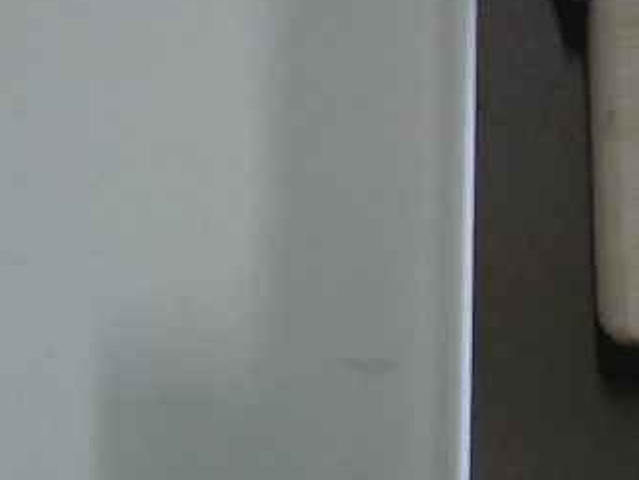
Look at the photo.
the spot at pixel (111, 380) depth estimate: 17.4 centimeters
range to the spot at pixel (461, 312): 15.6 centimeters
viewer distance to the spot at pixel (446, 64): 15.9 centimeters
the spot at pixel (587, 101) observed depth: 15.7 centimeters
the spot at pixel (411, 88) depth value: 16.3 centimeters
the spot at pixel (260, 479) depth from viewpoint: 17.0 centimeters
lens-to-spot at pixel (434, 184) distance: 16.3 centimeters
